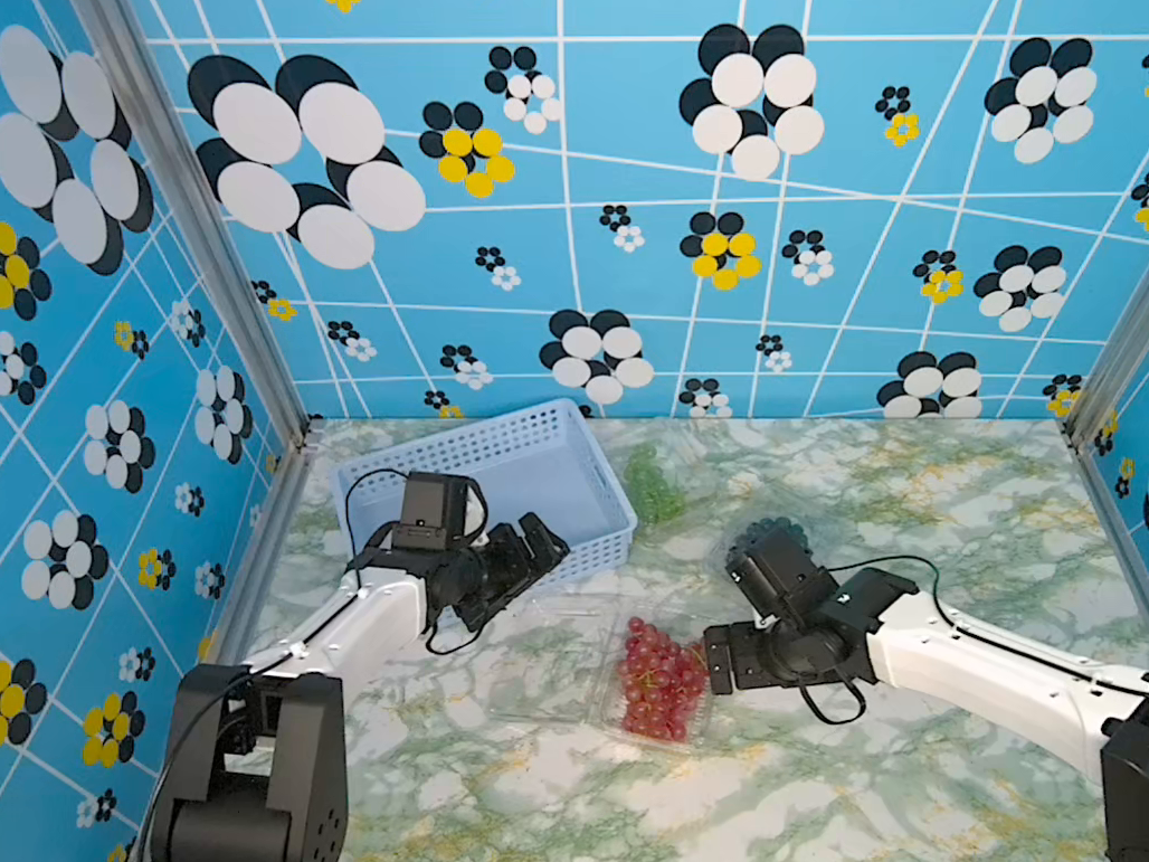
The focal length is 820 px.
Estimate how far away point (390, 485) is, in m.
1.13
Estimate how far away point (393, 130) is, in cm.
92.6
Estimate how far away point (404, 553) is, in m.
0.70
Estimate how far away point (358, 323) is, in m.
1.14
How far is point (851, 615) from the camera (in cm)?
62.6
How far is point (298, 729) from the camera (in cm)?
47.1
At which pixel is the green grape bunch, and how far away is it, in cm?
(651, 491), 112.6 cm
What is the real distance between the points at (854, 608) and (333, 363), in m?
0.87
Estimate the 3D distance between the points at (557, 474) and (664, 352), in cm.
23.3
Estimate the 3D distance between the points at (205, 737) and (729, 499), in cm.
77.5
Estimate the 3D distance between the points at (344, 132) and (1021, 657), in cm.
86.7
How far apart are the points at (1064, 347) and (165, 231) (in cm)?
116.6
